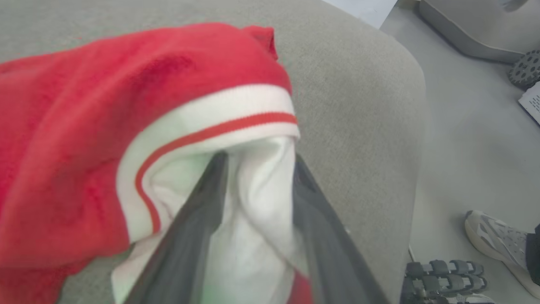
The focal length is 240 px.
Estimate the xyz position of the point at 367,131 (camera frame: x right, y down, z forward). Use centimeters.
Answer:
(9.5, -2.0, 23.1)

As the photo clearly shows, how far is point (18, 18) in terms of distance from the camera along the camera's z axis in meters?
0.17

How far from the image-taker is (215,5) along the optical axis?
0.866 ft

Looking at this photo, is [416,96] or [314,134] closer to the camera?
[314,134]

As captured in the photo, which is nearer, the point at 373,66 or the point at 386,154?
the point at 386,154

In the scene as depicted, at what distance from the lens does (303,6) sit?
336 mm

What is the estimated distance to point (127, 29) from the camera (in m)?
0.20

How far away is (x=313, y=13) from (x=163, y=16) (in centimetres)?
21.5

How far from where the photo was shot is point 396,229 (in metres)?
0.19

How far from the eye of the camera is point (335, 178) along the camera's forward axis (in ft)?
0.61

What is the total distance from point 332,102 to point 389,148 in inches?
2.85

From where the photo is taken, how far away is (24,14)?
178 millimetres

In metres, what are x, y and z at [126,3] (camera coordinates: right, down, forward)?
(-0.145, -0.149, 0.220)

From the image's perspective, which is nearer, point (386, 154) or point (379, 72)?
point (386, 154)

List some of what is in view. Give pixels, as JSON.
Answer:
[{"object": "toothed black wheel", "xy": [530, 68]}, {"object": "garment", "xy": [54, 121]}]

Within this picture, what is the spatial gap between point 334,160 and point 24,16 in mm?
289

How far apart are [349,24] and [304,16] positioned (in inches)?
3.10

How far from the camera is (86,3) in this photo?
0.674 feet
